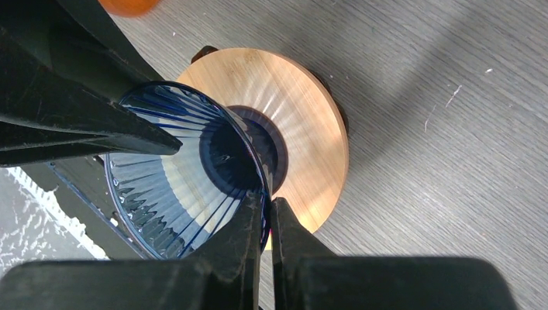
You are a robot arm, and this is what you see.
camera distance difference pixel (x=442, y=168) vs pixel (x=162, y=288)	210 mm.
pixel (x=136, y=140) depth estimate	141 mm.
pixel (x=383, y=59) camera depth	240 mm.
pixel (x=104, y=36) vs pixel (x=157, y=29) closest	Pixel (x=104, y=36).
